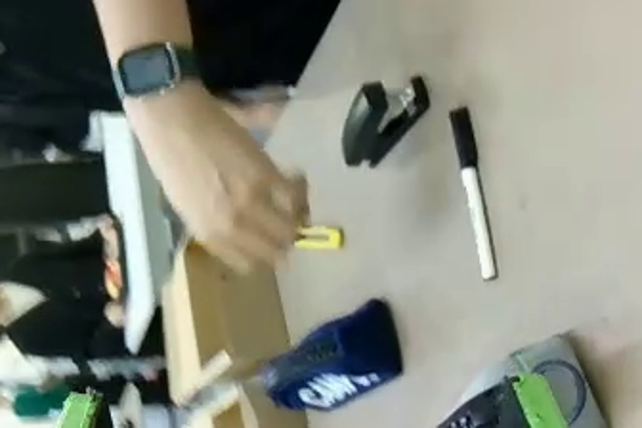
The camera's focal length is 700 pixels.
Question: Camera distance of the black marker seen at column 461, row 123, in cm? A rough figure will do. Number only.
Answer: 53

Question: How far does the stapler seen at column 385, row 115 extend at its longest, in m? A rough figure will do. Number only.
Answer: 0.10

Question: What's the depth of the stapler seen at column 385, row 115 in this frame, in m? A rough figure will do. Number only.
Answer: 0.60

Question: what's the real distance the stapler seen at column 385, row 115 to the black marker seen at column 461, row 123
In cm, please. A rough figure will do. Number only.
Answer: 8

